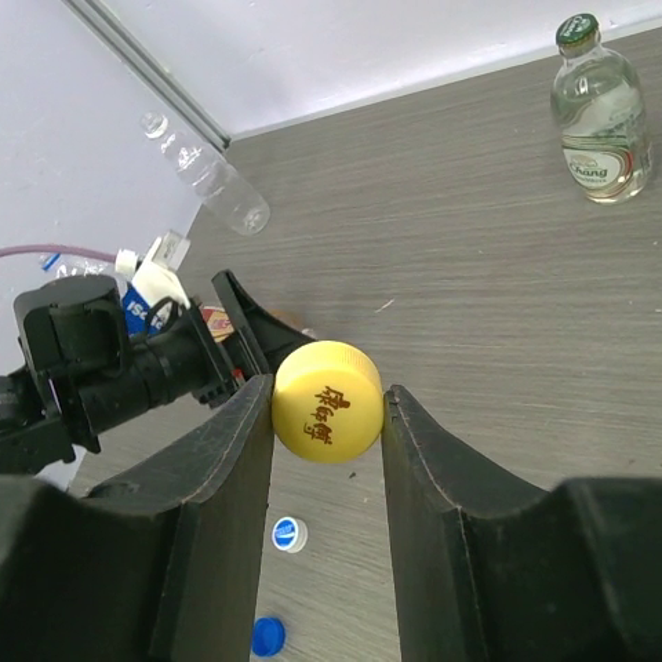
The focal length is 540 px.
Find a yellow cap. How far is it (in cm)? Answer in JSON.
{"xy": [327, 407], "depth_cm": 13.2}
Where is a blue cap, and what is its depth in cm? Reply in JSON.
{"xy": [269, 633], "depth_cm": 46.3}
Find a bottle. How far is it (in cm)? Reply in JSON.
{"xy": [597, 102], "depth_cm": 40.1}
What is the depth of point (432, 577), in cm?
7.4
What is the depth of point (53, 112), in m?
0.770
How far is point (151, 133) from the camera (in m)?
0.647
